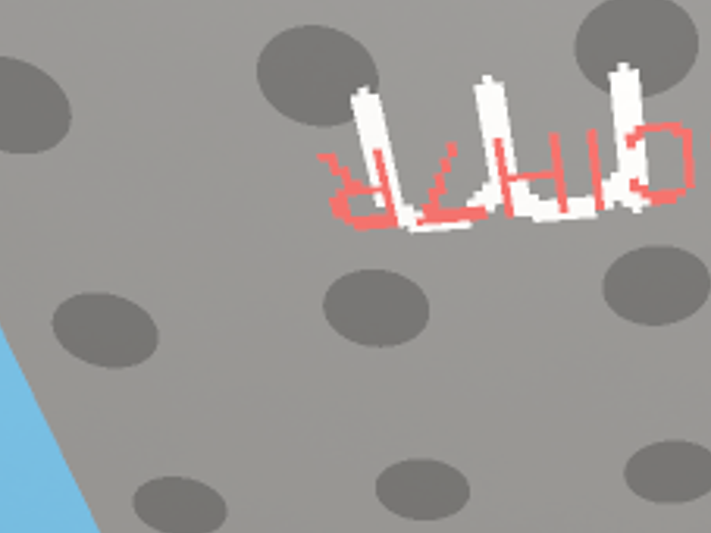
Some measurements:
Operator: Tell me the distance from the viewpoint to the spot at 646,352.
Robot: Looking through the camera, the spot at 646,352 is about 0.140 m away.
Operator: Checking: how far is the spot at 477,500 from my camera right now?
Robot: Relative to the camera, the spot at 477,500 sits at a depth of 0.156 m.
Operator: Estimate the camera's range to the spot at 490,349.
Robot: The camera is separated from the spot at 490,349 by 0.141 m.
